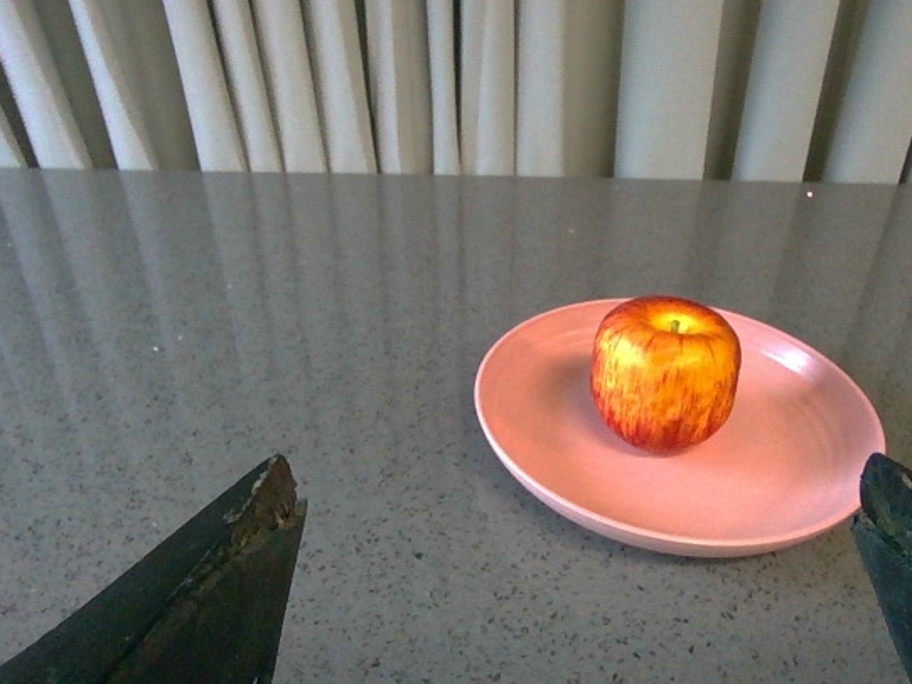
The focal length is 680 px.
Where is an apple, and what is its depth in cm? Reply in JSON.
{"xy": [665, 351], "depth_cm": 29.5}
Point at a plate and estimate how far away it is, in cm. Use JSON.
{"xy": [769, 482], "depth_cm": 31.2}
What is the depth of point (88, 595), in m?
0.26
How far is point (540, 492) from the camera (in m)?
0.28
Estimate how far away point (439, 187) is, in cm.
68.9
